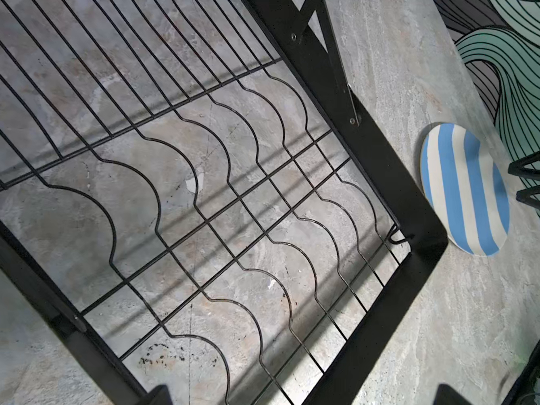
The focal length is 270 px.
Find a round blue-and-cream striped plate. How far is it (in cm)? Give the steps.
Location: (465, 191)
Edge pixels: (432, 129), (499, 248)
Size in pixels = √((499 - 432)² + (248 - 129)²) = 137 px
Physical size ≈ 20.6 cm
Depth = focal length · physical size / size in pixels = 270 · 20.6 / 137 = 40.6 cm
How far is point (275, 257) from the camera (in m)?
0.254
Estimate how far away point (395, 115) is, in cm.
39.0
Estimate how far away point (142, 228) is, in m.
0.212
